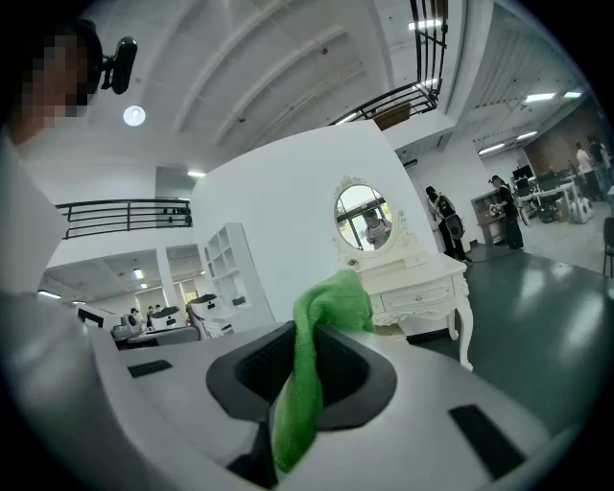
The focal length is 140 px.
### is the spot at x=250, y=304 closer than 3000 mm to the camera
Yes.

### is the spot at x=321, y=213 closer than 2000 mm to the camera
Yes.

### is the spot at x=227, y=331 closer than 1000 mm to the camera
No.

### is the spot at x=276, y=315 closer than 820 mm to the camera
No.

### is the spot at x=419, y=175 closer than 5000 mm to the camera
Yes.

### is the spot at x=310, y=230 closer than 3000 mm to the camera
Yes.

